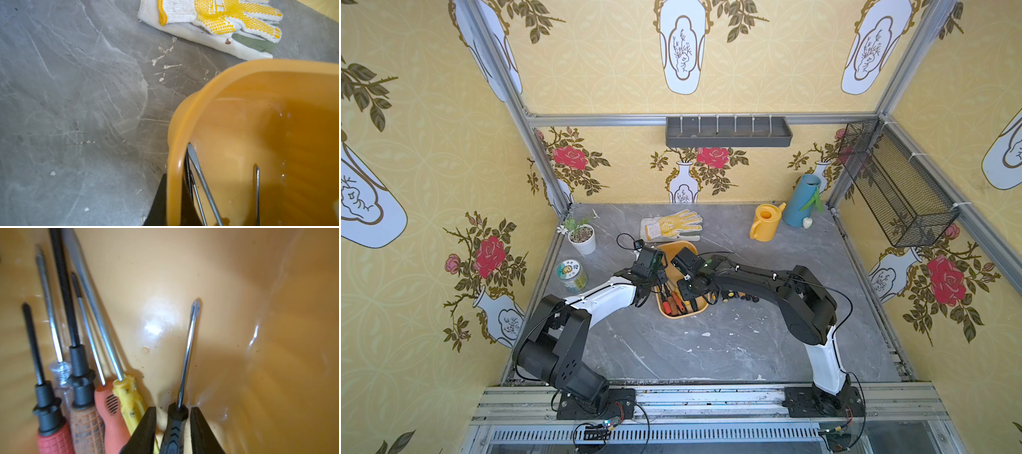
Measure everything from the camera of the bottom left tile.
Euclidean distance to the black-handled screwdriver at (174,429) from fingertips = 12 mm
